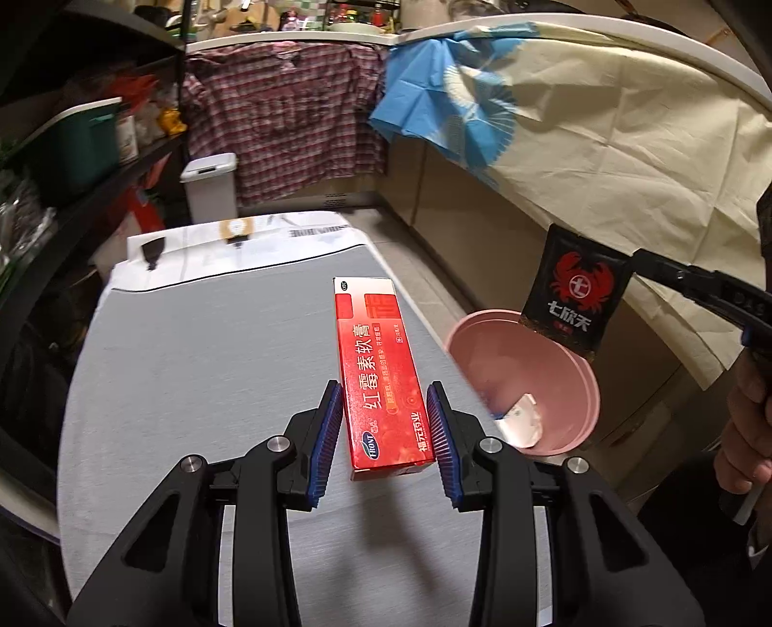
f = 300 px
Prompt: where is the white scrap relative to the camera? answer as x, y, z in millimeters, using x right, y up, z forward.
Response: (256, -214, 502)

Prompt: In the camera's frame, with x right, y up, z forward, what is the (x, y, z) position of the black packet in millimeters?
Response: (140, 14, 189)

